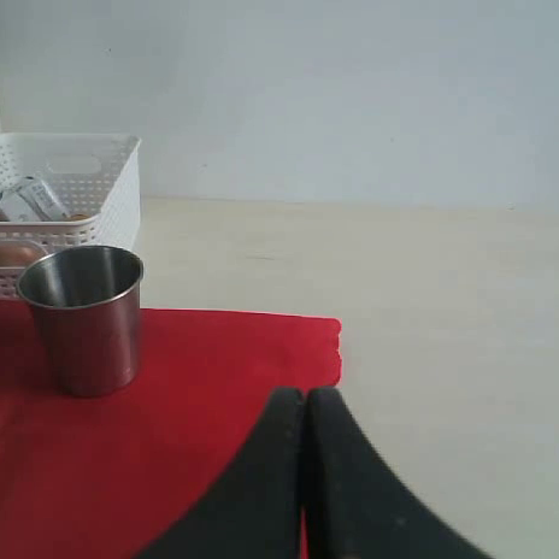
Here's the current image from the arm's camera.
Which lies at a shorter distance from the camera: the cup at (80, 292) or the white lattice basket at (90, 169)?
The cup, it seems.

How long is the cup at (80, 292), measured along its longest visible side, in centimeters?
Around 10.0cm, longest side.

